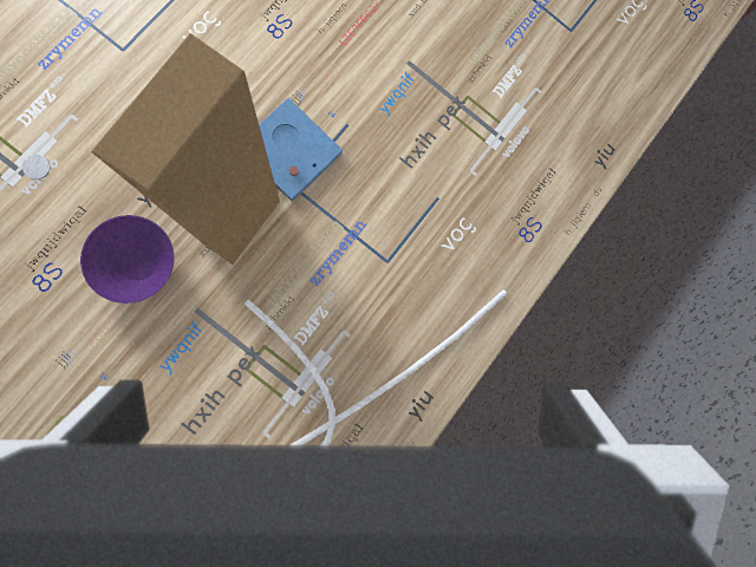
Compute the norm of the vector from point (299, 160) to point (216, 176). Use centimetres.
20 centimetres.
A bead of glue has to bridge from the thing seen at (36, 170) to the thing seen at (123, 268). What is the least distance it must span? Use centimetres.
9 centimetres.
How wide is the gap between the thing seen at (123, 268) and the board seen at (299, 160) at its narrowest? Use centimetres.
11 centimetres.
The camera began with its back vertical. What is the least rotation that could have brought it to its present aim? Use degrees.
81°.
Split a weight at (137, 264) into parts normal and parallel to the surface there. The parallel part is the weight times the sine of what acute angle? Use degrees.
0°.
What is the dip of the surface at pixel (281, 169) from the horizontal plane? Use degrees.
0°.
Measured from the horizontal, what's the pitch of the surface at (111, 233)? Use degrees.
52°.
